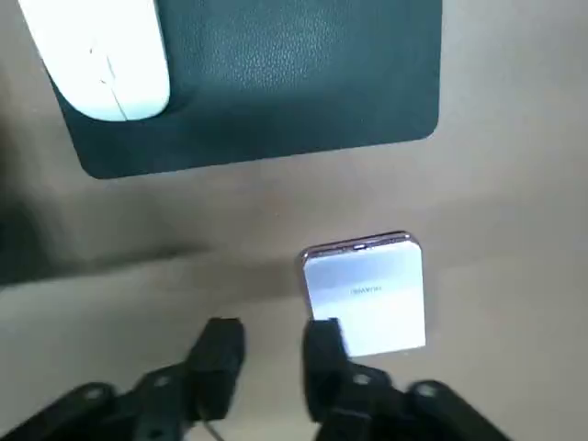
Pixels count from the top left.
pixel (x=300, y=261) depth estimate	23.5 centimeters
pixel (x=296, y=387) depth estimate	27.9 centimeters
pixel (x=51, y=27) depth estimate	15.7 centimeters
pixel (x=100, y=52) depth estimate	16.2 centimeters
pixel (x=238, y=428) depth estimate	29.5 centimeters
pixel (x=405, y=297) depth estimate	23.4 centimeters
